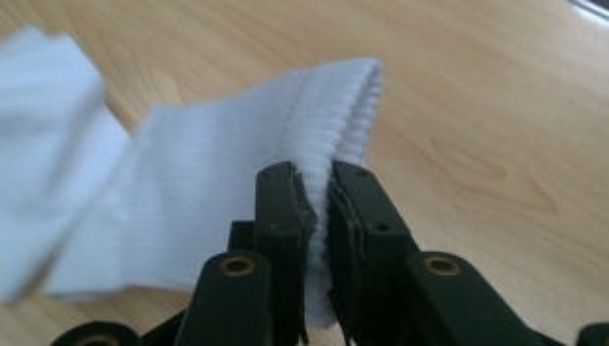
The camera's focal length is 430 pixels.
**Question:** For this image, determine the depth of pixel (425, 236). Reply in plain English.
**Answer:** Seen from the camera, pixel (425, 236) lies at a depth of 7.6 in.

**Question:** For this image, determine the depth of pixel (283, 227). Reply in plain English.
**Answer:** Seen from the camera, pixel (283, 227) lies at a depth of 3.1 in.

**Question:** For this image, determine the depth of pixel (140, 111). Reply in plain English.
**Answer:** Seen from the camera, pixel (140, 111) lies at a depth of 8.6 in.

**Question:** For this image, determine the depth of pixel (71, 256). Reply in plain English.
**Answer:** Seen from the camera, pixel (71, 256) lies at a depth of 7.1 in.

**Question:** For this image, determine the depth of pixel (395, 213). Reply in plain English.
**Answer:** Seen from the camera, pixel (395, 213) lies at a depth of 3.3 in.

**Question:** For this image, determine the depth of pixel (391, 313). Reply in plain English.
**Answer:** Seen from the camera, pixel (391, 313) lies at a depth of 3.1 in.

